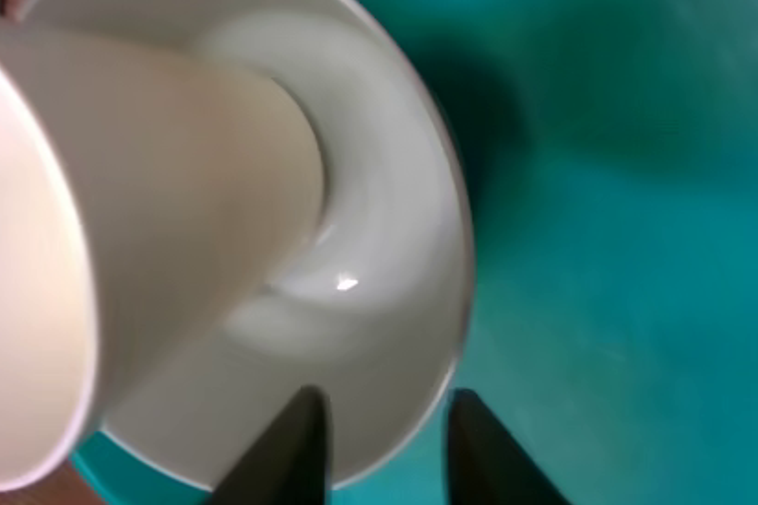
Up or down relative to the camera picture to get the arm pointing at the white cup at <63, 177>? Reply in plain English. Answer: Up, toward the white cup at <63, 177>.
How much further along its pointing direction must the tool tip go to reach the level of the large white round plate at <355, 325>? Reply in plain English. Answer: Approx. 56 mm.
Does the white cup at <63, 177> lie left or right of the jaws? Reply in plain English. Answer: For the white cup at <63, 177>, it's left.
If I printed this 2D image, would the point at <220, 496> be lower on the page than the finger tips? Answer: Yes.
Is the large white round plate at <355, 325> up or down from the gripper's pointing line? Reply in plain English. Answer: Move down.
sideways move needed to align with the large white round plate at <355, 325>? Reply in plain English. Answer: Should be 8 mm to the left.
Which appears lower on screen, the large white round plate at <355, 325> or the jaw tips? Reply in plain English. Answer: In the image, the jaw tips appear lower than the large white round plate at <355, 325>.
